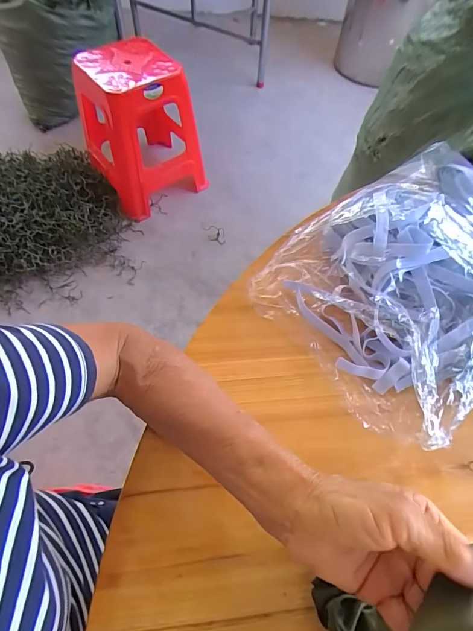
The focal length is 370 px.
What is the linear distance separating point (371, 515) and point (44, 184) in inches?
61.90

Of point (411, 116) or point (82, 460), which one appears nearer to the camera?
point (411, 116)

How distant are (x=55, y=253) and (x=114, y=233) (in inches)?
9.11

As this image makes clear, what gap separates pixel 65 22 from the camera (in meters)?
1.572

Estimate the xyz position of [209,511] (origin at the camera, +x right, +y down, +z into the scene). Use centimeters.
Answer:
(-2.2, 16.1, 30.7)

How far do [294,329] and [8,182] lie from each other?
141.2cm

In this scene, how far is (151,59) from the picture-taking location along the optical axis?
4.302 feet

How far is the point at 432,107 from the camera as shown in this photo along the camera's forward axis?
574mm

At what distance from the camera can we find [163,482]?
31.8cm

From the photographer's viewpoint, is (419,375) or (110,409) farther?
(110,409)

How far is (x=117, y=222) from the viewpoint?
4.814 ft

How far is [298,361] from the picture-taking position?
0.379 meters

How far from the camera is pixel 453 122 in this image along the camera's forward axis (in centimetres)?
57.2

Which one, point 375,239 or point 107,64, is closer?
point 375,239

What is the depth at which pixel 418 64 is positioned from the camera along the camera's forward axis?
0.588m

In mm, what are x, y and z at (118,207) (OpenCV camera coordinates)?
(-471, -430, 1492)

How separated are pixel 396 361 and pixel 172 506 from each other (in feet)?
0.775

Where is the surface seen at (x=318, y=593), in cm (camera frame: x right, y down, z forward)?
(5.6, 19.0, 25.6)

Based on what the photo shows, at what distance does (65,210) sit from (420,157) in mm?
1254

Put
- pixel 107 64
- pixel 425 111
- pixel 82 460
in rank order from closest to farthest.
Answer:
pixel 425 111, pixel 82 460, pixel 107 64

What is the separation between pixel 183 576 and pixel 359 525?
0.161m

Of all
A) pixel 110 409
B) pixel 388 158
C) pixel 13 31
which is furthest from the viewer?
pixel 13 31

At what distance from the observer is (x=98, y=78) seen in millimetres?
1224
